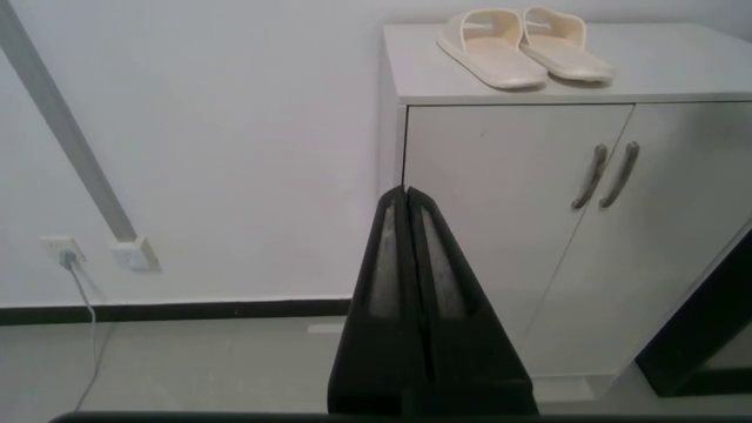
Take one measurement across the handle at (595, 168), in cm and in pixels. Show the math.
Actual span: about 9.3 cm
Opposite edges: (578, 208), (605, 146)
Span in the image = sqrt((605 - 578)^2 + (208 - 146)^2) = 68 px
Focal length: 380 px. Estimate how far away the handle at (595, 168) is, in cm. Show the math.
Depth = focal length * actual span / span in the image = 380 * 9.3 / 68 = 52.0 cm
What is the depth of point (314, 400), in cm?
99.4
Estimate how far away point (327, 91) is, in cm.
73.5
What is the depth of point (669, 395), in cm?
101.7
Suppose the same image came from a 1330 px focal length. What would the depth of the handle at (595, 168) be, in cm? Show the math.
Depth = focal length * actual span / span in the image = 1330 * 9.3 / 68 = 181.9 cm
